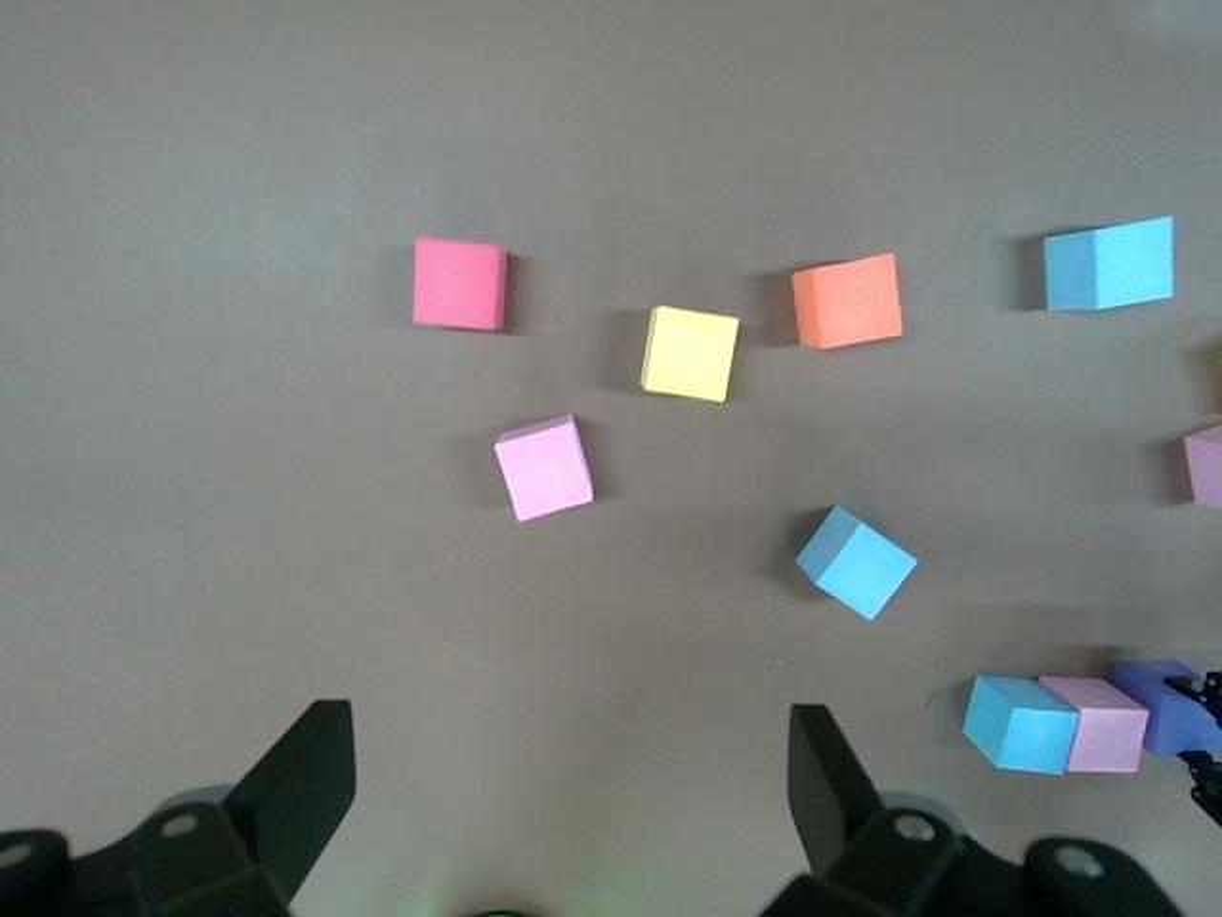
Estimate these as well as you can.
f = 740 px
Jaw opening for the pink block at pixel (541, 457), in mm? 61 millimetres.
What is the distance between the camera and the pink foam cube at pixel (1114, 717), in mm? 631 millimetres.
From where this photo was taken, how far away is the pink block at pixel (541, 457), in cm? 56.2 centimetres.
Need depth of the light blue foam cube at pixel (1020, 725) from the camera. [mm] 629 millimetres.
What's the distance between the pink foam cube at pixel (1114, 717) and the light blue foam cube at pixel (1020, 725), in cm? 8.2 centimetres.
